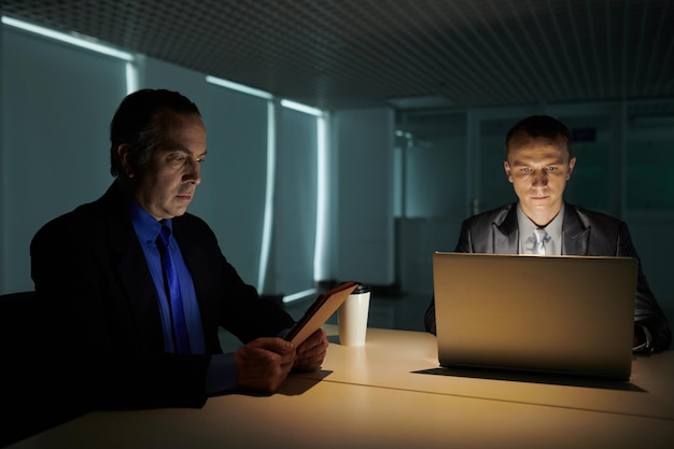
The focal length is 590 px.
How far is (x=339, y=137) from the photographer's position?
27.5ft

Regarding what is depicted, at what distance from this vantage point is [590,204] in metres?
7.66

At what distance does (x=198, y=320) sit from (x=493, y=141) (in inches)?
268

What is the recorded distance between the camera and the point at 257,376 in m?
1.37

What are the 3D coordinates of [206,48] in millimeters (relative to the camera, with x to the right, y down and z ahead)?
(-1075, -1442, 4852)

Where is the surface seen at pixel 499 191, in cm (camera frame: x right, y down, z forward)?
(218, -45, 796)

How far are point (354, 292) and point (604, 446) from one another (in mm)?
923

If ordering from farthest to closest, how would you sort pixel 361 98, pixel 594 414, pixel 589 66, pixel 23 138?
pixel 361 98
pixel 589 66
pixel 23 138
pixel 594 414

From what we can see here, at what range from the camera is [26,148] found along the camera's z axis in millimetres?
4094

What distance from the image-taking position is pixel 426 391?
140cm

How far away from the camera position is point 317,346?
1.57 meters

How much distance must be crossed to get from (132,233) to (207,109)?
4414 millimetres

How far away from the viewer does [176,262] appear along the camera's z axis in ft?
5.90

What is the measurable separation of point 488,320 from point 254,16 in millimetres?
3155

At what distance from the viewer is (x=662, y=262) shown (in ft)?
23.9

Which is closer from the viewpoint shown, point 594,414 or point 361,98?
point 594,414

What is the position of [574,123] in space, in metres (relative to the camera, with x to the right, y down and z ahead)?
(3.07, -1.31, 7.65)

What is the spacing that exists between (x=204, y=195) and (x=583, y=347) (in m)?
4.64

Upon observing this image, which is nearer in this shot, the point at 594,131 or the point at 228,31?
the point at 228,31

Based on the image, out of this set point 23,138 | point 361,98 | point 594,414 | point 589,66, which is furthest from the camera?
point 361,98

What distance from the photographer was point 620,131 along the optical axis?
7426 mm

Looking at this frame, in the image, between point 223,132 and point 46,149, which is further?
point 223,132

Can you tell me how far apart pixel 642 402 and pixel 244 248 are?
556cm
